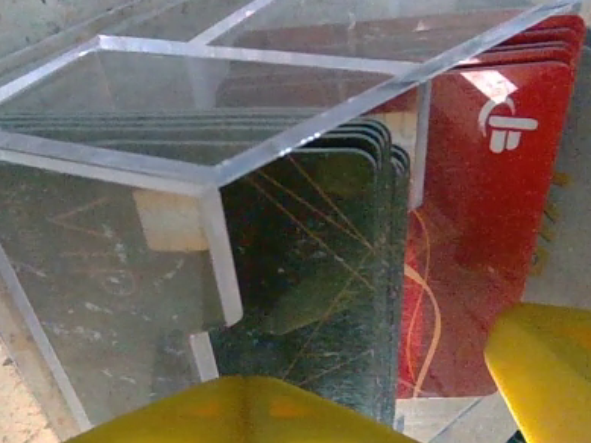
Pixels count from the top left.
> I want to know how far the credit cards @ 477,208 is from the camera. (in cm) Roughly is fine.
11 centimetres
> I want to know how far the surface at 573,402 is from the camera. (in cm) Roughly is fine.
10 centimetres
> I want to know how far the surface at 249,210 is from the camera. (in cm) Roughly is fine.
8 centimetres
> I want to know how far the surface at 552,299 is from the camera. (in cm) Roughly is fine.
13 centimetres
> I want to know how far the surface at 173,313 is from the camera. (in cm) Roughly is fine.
9 centimetres
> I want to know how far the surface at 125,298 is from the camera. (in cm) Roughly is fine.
9 centimetres
